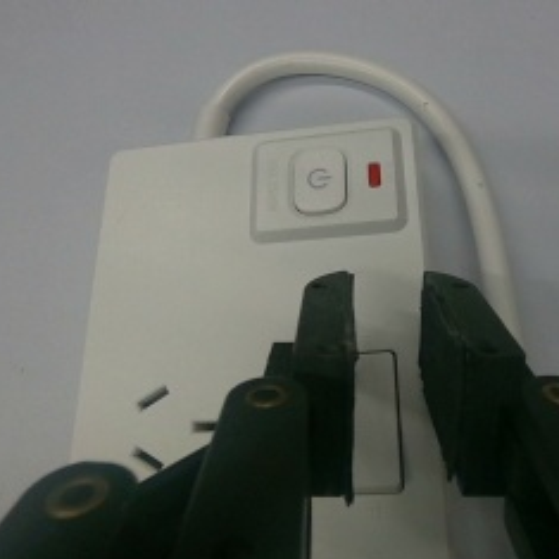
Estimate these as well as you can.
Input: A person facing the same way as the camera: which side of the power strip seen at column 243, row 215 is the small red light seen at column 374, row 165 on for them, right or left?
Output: right
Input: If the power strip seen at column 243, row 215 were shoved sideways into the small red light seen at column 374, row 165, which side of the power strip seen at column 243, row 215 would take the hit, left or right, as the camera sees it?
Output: right
